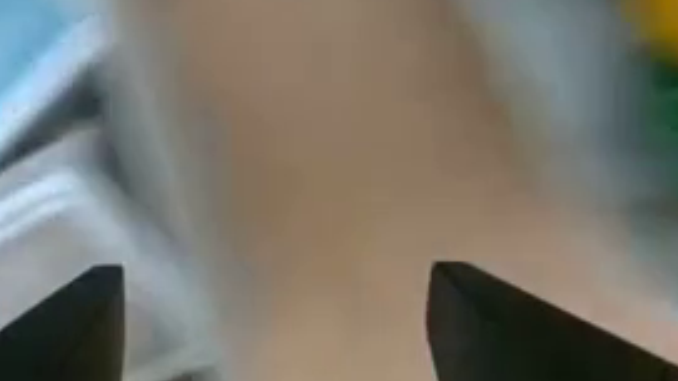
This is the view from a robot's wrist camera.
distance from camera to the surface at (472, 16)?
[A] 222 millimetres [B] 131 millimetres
A
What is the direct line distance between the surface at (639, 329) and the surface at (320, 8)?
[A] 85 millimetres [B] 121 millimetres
B
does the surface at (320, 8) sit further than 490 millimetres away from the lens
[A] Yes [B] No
B
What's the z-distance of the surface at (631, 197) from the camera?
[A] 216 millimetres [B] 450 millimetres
A
